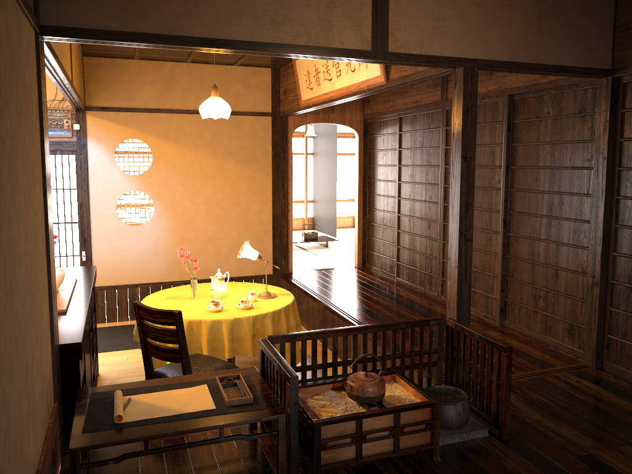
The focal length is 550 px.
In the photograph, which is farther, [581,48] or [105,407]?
[581,48]

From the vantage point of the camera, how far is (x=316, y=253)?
867cm

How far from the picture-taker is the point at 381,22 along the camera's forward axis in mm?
3027

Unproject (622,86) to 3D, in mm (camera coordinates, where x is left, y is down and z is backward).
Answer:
(-2023, -888, -3612)

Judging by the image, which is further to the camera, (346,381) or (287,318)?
(287,318)

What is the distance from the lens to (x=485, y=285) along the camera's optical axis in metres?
5.00

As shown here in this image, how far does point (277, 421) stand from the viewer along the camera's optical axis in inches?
95.0

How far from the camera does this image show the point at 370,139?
7.26 metres

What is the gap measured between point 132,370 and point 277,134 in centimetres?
332

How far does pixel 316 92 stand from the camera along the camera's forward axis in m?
5.50

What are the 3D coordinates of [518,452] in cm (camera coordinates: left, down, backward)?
(-101, 115, -273)

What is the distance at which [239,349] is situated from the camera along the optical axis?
4209 millimetres

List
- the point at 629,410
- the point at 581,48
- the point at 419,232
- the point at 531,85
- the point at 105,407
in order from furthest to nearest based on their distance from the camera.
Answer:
the point at 419,232
the point at 531,85
the point at 581,48
the point at 629,410
the point at 105,407

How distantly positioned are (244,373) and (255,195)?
4167 millimetres

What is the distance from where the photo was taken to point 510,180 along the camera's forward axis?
4.69m

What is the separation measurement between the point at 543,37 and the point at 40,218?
9.95ft

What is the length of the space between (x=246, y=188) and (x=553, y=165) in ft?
12.3

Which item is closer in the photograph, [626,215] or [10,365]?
[10,365]

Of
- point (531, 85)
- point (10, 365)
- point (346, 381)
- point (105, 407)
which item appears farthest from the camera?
point (531, 85)

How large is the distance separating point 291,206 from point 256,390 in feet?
14.8

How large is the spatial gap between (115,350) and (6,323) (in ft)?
13.7

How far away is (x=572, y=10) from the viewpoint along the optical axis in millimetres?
3470

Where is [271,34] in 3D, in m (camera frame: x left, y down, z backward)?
(0.23, -0.96, -2.83)
